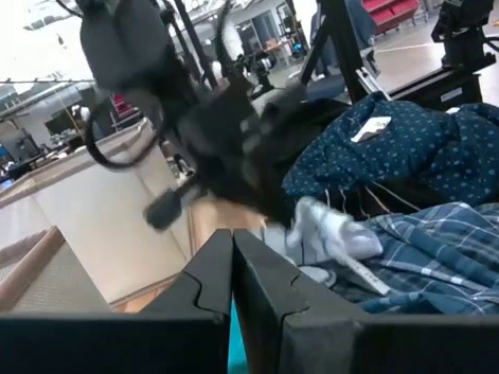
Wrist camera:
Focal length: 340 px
One statement says the navy cloth at (467, 152) is right of the image centre; another says it is left. Which should be accepted, the first or the second?
[A] the first
[B] the second
A
Which side of the image centre is crowded by the blue plaid shirt at (458, 262), left or right?
[A] right
[B] left
A
